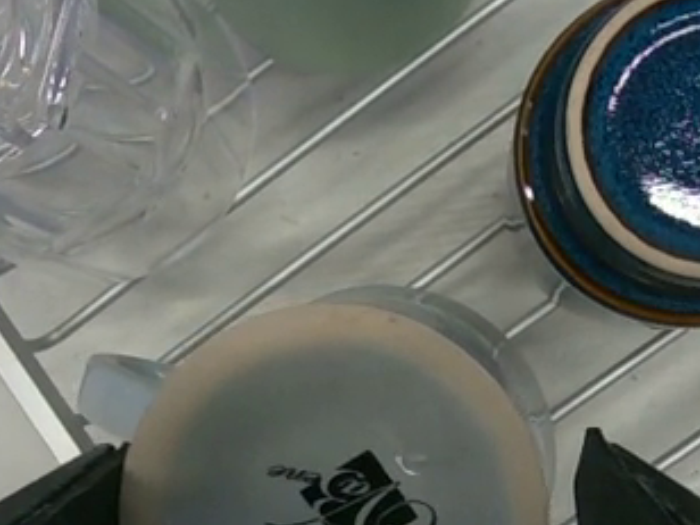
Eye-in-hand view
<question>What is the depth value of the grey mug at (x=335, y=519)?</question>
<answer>13.5 cm.</answer>
